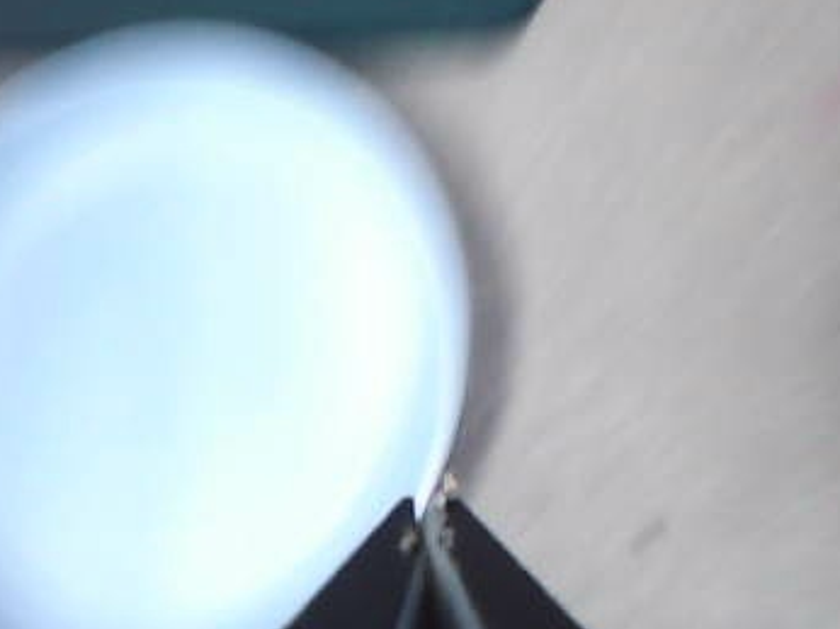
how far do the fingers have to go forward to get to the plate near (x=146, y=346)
Roughly 20.7 centimetres.

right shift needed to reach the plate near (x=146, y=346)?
No.

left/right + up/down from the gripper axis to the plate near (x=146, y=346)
Left: 8.8 centimetres, down: 5.9 centimetres.

